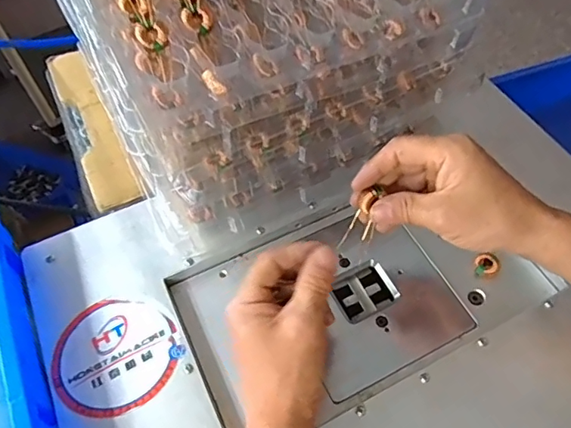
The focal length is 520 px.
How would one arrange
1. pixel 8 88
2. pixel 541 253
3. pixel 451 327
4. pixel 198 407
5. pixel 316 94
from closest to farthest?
pixel 541 253 < pixel 198 407 < pixel 316 94 < pixel 451 327 < pixel 8 88

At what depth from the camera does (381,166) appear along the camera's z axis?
37.1 centimetres

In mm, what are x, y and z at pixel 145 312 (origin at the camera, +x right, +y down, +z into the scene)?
(-115, 82, 436)

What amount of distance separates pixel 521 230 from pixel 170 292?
0.943 feet

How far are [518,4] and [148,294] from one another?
189.8cm

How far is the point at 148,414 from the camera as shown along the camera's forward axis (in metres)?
0.39

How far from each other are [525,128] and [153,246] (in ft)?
1.26

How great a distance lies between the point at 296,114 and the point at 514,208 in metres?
0.19

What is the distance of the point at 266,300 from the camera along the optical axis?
36.5 cm

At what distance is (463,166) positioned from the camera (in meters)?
0.34

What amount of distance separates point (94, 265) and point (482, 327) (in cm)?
33.6

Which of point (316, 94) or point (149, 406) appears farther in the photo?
point (316, 94)

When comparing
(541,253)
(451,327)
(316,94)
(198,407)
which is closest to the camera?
(541,253)

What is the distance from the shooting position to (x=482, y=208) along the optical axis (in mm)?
336

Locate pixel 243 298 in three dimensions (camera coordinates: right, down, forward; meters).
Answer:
(-0.028, 0.058, 0.360)

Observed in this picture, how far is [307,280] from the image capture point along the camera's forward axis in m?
0.36

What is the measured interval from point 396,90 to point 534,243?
0.19 meters

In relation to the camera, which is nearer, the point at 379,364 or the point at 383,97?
the point at 383,97

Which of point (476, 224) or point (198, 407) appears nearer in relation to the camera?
point (476, 224)

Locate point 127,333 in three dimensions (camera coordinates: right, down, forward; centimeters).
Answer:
(-12.7, 9.7, 42.6)

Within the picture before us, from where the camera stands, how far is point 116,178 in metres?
0.52

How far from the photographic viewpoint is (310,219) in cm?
48.7

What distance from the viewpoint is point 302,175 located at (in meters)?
0.49
